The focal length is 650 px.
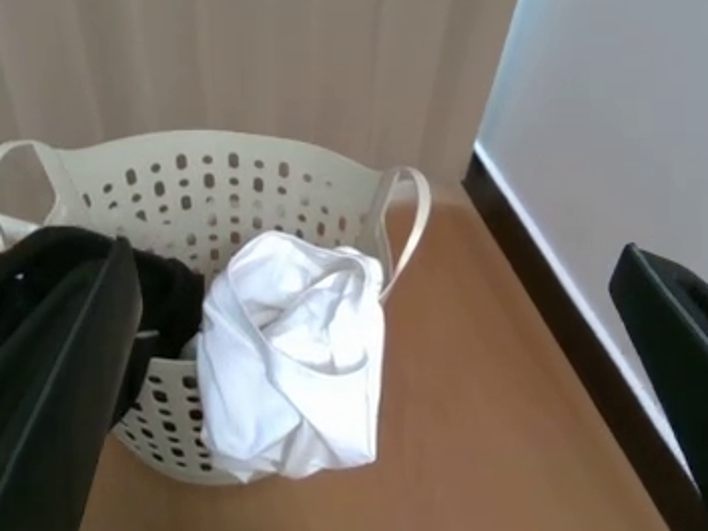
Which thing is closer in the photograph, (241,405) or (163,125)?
(241,405)

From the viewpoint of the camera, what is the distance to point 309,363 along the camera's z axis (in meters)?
0.59

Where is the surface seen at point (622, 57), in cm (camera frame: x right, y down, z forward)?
(36.7, -28.4, 91.9)

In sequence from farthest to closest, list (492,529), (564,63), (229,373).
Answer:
(564,63) > (492,529) > (229,373)

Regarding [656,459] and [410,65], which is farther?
[410,65]

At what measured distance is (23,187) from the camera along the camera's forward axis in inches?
41.98

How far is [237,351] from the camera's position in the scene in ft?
1.90

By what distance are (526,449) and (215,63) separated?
74.7 cm

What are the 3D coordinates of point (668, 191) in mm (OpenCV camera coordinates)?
(412, -96, 874)

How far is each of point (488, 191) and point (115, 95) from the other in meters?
0.69

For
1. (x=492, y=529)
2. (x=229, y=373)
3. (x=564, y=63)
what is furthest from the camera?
(x=564, y=63)

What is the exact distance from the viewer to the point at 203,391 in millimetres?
580

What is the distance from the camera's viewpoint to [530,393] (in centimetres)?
101.6

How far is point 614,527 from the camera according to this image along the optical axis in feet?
2.86

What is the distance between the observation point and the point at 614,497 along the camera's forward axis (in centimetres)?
90.5

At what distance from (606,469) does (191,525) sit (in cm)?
58.5

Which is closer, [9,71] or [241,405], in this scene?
[241,405]

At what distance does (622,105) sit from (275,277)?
0.58 metres

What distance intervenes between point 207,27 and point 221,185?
249 millimetres

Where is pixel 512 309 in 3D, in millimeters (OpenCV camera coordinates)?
(273, 78, 1136)

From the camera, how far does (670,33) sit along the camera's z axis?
2.762 feet

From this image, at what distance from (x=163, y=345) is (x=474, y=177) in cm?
84.8

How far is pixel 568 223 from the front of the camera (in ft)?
3.54
